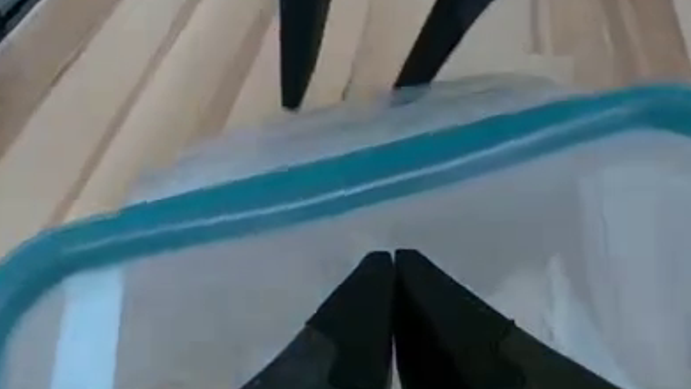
How far off is the point at (48, 373) from whoever took this picture?
(A) 357 mm
(B) 168 mm
Answer: (B)
What is the distance between the camera and the point at (48, 315)?
(A) 181 mm
(B) 91 mm
Answer: (A)
Which is more close to camera, the point at (621, 55) or the point at (184, 349)?
(A) the point at (184, 349)
(B) the point at (621, 55)
Answer: (A)
Less than 200 mm between the lens and the point at (46, 0)?
(A) No
(B) Yes
Answer: (A)
Distance of the point at (633, 183) from the lens?
(A) 187 mm
(B) 109 mm
Answer: (A)
The point at (331, 186): less than 96 mm from camera?
(A) No
(B) Yes
Answer: (A)
Q: distance between the point at (46, 0) and the point at (48, 315)?
(A) 286 mm
(B) 100 mm
(C) 142 mm
(D) 202 mm
Answer: (D)
Distance between the point at (331, 186) and the point at (184, 349) please
(A) 34 mm
(B) 70 mm
Answer: (B)
